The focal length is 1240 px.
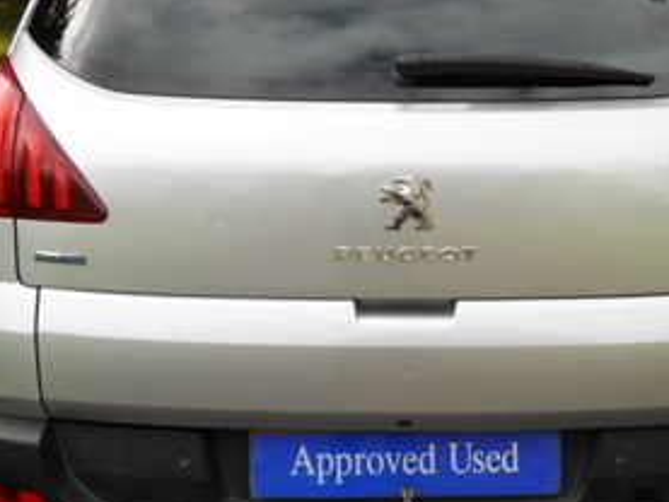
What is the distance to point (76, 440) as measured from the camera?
252 centimetres

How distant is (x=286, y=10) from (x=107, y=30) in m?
0.38

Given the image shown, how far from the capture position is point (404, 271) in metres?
2.35

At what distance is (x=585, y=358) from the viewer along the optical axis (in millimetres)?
2363

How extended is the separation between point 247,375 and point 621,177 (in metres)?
0.81

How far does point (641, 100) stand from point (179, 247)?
37.6 inches

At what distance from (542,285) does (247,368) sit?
0.59 metres

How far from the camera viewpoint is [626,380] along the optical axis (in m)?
2.38

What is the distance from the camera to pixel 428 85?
7.95 feet

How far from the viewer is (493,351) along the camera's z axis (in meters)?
2.36

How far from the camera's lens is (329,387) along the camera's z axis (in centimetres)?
237

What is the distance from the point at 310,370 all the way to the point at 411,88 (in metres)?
0.58

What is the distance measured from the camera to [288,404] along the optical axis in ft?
7.81

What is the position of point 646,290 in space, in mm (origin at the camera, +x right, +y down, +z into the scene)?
(608, 78, 2393)

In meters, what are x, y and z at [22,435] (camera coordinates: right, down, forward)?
(-0.62, 0.37, 2.52)

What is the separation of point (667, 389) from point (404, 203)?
63 centimetres

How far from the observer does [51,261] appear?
8.07ft

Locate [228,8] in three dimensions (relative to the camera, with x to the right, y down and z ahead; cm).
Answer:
(-22, -50, 256)
